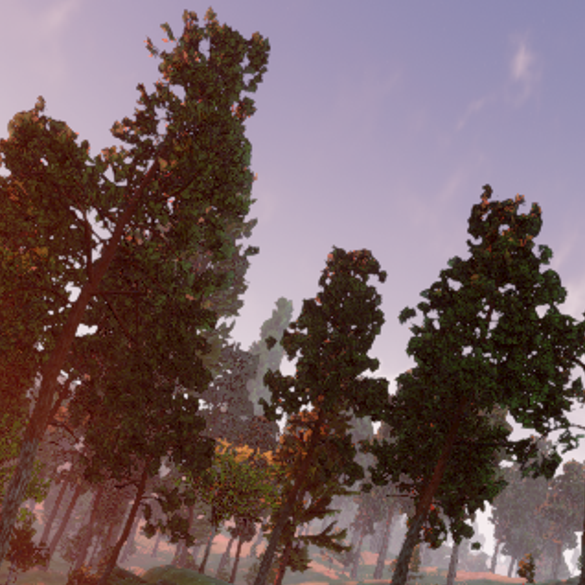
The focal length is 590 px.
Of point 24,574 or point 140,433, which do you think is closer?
point 140,433

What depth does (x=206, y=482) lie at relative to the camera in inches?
1709

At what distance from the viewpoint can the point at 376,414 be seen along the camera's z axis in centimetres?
4369

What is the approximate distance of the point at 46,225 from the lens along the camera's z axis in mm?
51247

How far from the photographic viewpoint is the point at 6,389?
52670 millimetres

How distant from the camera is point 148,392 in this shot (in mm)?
44901

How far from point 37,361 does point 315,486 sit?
29.5 metres

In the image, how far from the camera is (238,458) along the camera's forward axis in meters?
51.9

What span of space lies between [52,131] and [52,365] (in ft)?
76.6

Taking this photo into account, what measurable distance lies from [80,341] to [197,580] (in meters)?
22.4

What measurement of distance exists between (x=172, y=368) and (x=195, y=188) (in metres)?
15.4

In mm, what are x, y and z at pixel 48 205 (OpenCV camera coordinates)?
(-19464, -6631, 47175)

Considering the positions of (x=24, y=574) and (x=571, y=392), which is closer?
(x=571, y=392)

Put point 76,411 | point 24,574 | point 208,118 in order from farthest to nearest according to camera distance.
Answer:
point 24,574
point 76,411
point 208,118

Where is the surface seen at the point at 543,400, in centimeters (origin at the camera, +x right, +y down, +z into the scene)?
(1393, 620, 3306)

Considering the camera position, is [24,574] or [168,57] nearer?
[168,57]

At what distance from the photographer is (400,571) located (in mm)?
33088

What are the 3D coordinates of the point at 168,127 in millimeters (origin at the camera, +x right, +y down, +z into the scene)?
(-10088, -12744, 48839)

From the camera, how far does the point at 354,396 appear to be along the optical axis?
147 ft

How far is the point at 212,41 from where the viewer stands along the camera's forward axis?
5741 cm

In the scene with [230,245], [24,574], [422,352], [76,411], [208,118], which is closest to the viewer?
[422,352]

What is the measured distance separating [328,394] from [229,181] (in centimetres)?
1876

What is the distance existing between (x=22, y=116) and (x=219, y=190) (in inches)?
636
